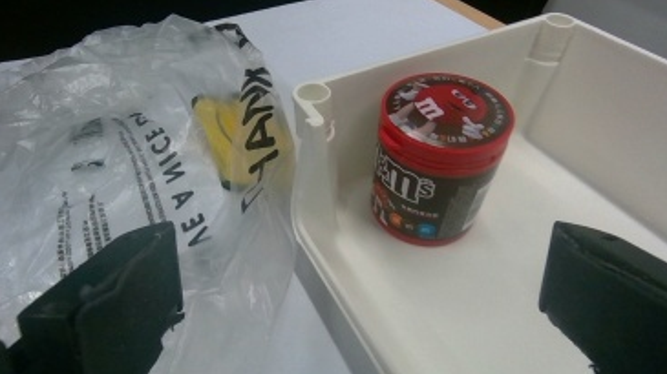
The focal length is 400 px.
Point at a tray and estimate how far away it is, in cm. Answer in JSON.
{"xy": [479, 369], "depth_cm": 18.4}
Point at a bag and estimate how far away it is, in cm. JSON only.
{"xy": [123, 137], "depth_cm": 27.9}
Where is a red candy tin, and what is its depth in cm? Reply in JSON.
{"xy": [446, 115], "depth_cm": 18.5}
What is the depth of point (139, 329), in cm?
6.9
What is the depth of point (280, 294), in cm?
17.4
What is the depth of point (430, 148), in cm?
17.6
